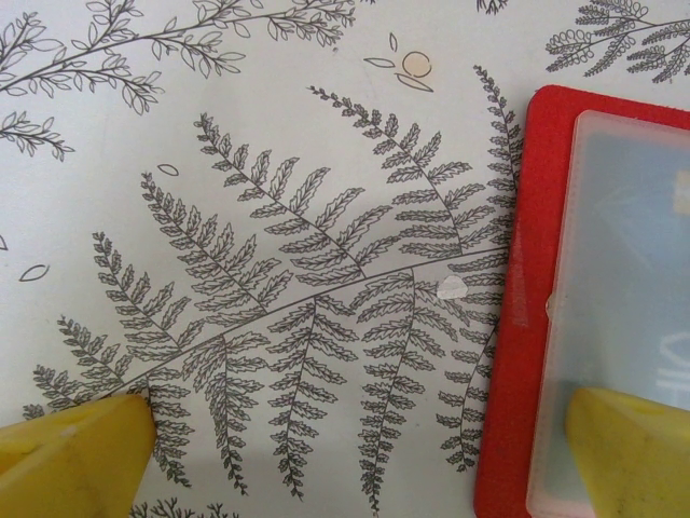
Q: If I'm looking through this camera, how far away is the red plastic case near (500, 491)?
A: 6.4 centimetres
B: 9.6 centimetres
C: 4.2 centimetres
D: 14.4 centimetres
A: B
